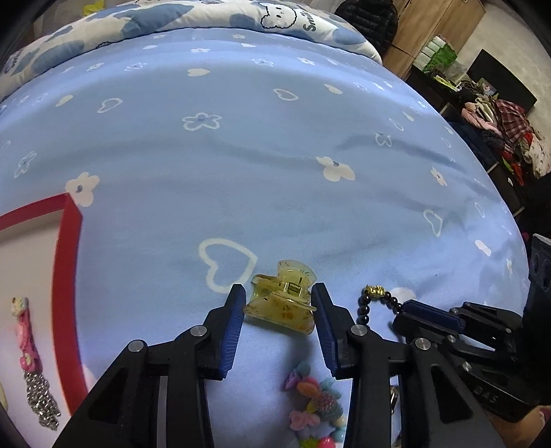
**The spot at (225, 277) and the spot at (368, 62): which is further from the camera?**
spot at (368, 62)

**What is the Euclidean distance between the spot at (225, 277) and the spot at (368, 62)? Report lengths in cm. A rough figure will do. Leave out the unit.**
101

**Please tell me the depth of the spot at (341, 289) as seen from the camera. Report lengths in cm. A rough figure will do. Leave out the unit.**
13

**I want to know how far the spot at (341, 289) is from the spot at (296, 280). Report lengths in cm. A rough figure will do. Leave out the unit.**
4

**Tell me: the spot at (397, 279) or the spot at (306, 72), which is nearer the camera?**
spot at (397, 279)

**Depth estimate for the spot at (296, 280), please. Report lengths in cm. A rough figure will do. Leave out the unit.**
11

**How long would a straight line from the spot at (306, 72) to the spot at (173, 212) be? Report lengths in cm. A rough figure will do. Leave out the unit.**
37

**Guess how far the spot at (173, 212) is from the lens. Report lengths in cm. A rough figure will do. Leave out the unit.**
13

